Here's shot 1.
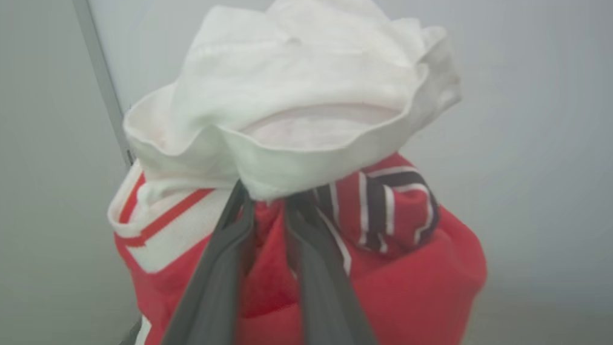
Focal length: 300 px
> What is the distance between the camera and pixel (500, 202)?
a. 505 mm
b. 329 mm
a. 505 mm
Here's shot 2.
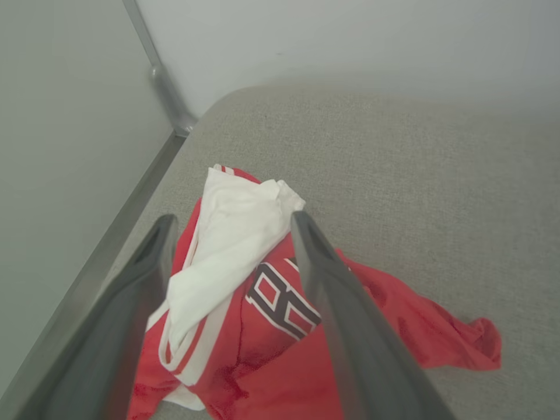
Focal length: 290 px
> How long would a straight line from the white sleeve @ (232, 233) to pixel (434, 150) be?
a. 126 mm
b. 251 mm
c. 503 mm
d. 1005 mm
b. 251 mm
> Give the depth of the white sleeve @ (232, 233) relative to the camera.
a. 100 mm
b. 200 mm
b. 200 mm
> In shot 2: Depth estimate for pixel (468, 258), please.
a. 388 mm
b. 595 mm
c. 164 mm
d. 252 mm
d. 252 mm
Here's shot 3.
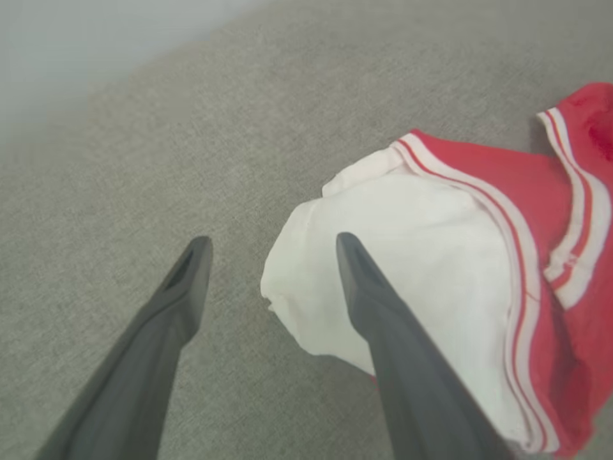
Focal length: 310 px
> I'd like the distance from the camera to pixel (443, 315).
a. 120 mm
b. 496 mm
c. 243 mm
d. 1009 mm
a. 120 mm
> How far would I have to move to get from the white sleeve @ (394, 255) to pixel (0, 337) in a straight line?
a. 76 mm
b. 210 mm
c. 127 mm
b. 210 mm
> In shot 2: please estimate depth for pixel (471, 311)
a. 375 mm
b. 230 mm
b. 230 mm
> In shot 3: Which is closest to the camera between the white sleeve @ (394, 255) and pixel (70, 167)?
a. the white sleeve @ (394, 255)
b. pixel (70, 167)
a. the white sleeve @ (394, 255)
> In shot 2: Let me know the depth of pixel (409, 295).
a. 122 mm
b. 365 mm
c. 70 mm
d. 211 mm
d. 211 mm
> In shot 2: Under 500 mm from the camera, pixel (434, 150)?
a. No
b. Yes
b. Yes
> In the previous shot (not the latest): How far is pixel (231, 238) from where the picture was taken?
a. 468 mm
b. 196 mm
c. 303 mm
b. 196 mm
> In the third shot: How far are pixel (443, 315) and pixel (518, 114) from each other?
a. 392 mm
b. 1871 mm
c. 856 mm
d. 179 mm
d. 179 mm
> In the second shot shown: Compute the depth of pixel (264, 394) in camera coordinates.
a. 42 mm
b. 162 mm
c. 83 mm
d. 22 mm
b. 162 mm
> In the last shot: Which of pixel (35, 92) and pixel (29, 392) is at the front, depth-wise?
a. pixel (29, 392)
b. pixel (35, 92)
a. pixel (29, 392)
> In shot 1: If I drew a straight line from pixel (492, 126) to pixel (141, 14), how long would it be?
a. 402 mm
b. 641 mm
b. 641 mm
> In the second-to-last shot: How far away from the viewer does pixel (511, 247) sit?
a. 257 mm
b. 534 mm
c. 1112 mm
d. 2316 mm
a. 257 mm
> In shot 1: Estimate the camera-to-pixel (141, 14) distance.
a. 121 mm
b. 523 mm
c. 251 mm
b. 523 mm
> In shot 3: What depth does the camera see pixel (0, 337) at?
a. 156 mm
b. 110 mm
a. 156 mm
